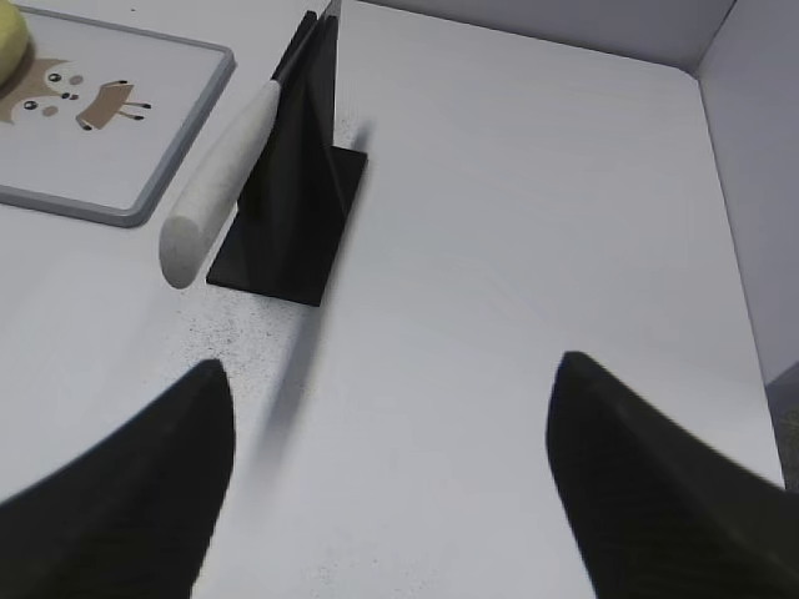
How far sideways must you move the gripper to be aligned with the black stand at (279, 250)?
Options: right: 0.070 m | left: 0.070 m
Answer: left: 0.070 m
To center the gripper on the handle at (192, 225), go left or right?
Options: left | right
Answer: left
Can you tell how far the black stand at (279, 250) is from the camera?
Options: 0.391 m | 0.161 m | 0.610 m | 0.251 m
Answer: 0.391 m
Would the hand remain short of the handle at (192, 225) following a 0.3 m forward move along its axis?
Options: No | Yes
Answer: No
